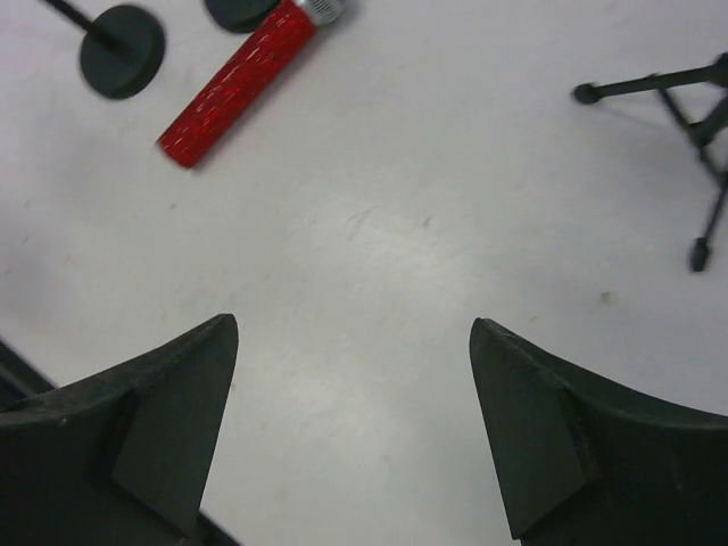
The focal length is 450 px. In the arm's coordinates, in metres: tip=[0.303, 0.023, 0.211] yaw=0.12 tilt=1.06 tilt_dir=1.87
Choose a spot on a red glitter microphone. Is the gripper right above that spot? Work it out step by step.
Red glitter microphone: at (291, 23)
Going straight down, the gripper lands at: (435, 338)
Error right in the picture ≈ -0.116 m
Error up in the picture ≈ 0.274 m
Picture right, in the arm's axes = (cos(yaw), sin(yaw)) = (cos(0.12), sin(0.12)) = (0.993, 0.120)
Picture up, in the arm's axes = (-sin(yaw), cos(yaw)) = (-0.120, 0.993)
Move = error right × picture right + error up × picture up = -0.116 × (0.993, 0.120) + 0.274 × (-0.120, 0.993) = (-0.148, 0.258) m
Goal = tip + move = (0.303, 0.023) + (-0.148, 0.258) = (0.155, 0.281) m
Length of the move = √((-0.148)² + 0.258²) = 0.297 m
Lined up (within 0.02 m)? 0.297 ≥ 0.02, so no
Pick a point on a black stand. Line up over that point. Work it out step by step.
Black stand: at (701, 133)
Going straight down, the gripper lands at: (435, 338)
Error right in the picture ≈ 0.183 m
Error up in the picture ≈ 0.134 m
Picture right, in the arm's axes = (cos(yaw), sin(yaw)) = (cos(0.12), sin(0.12)) = (0.993, 0.120)
Picture up, in the arm's axes = (-sin(yaw), cos(yaw)) = (-0.120, 0.993)
Move = error right × picture right + error up × picture up = 0.183 × (0.993, 0.120) + 0.134 × (-0.120, 0.993) = (0.166, 0.155) m
Goal = tip + move = (0.303, 0.023) + (0.166, 0.155) = (0.469, 0.178) m
Length of the move = √(0.166² + 0.155²) = 0.227 m
Lined up already (within 0.02 m)? 0.227 ≥ 0.02, so no
